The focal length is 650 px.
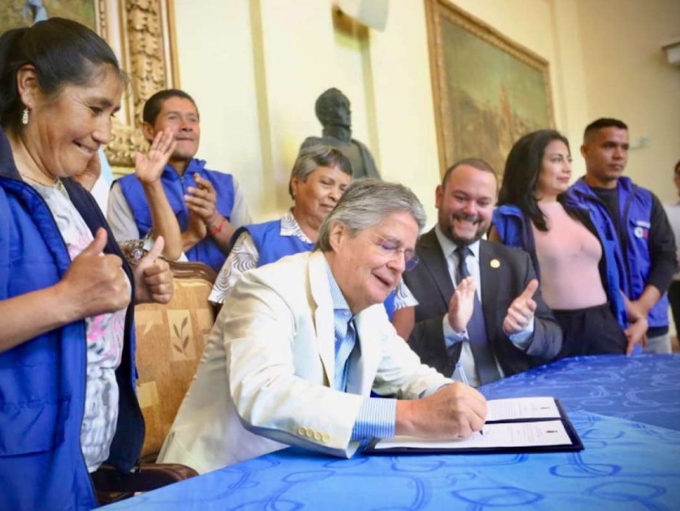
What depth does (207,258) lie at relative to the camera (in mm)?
3044

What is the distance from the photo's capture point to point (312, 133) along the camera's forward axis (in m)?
4.68

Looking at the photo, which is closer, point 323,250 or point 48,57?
point 48,57

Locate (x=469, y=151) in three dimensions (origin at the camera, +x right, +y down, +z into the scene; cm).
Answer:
(133, -106, 669)

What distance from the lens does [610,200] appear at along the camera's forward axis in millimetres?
3858

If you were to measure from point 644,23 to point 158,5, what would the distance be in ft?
25.5

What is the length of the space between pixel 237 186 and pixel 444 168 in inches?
126

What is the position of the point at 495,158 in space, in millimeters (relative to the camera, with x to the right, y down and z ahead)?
(1692, -1051, 7127)

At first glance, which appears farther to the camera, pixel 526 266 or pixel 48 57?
pixel 526 266

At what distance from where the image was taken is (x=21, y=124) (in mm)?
1401

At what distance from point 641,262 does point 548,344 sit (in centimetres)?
158

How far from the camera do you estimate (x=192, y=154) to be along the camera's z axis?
3.13 meters

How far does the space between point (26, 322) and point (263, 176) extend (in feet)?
10.6

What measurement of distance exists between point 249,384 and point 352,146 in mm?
3197

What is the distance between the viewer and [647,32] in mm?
9057

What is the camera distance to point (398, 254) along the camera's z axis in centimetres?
176

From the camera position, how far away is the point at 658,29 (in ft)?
29.4

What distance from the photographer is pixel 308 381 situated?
1509mm

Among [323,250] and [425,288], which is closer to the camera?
[323,250]

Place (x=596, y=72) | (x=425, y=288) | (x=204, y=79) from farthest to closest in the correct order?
(x=596, y=72) → (x=204, y=79) → (x=425, y=288)

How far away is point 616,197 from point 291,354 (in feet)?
9.87

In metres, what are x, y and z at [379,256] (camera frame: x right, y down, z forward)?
(0.11, 0.00, 1.73)

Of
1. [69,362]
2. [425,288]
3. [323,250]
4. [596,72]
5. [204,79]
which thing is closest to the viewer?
[69,362]
